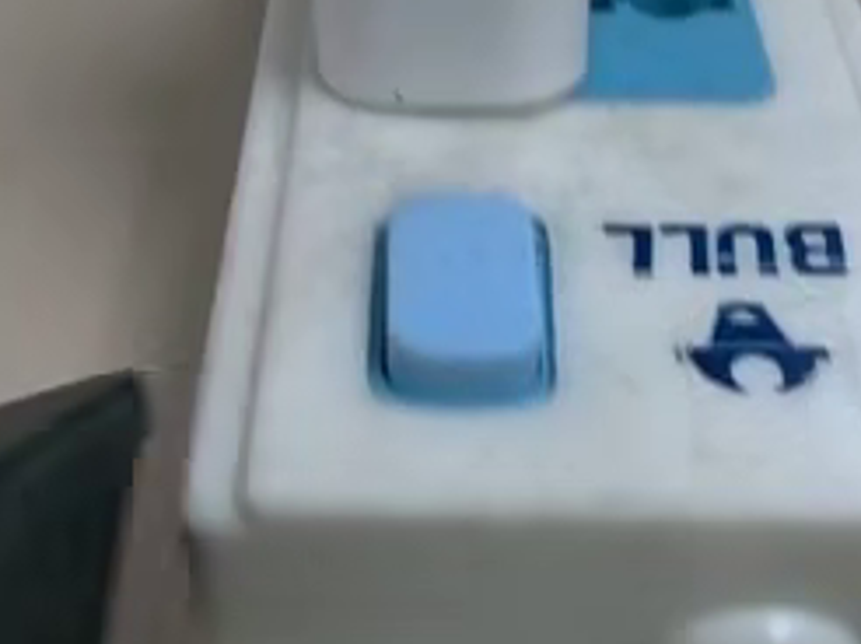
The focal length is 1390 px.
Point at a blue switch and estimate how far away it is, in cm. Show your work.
Position in the image: (463, 299)
Edges: (376, 299), (547, 299)
Span in the image = 547 - 376 = 171 px
True span ≈ 1.2 cm
Depth = focal length * true span / span in the image = 1390 * 1.2 / 171 = 9.8 cm
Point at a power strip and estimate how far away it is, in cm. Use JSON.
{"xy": [596, 407], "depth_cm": 9.7}
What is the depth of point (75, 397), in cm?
10.2
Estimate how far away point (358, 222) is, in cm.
11.0
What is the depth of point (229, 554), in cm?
9.3
